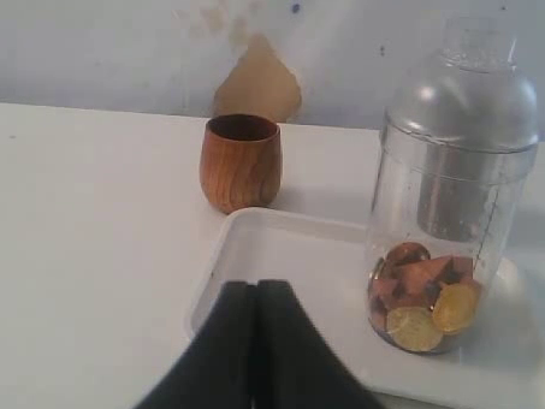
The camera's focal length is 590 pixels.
Point x=367, y=96 appears at a camera distance of 0.750 m.
The estimated depth of point x=149, y=332 from the camera is 0.396 m.
The camera sees point x=207, y=152 at a depth of 0.501 m.
Measured from the camera, point x=158, y=407 is 0.075 m away.
The distance separating point x=158, y=407 and point x=143, y=114 is roughly 0.690 m.
From the lens, point x=143, y=114 is about 0.735 m away.
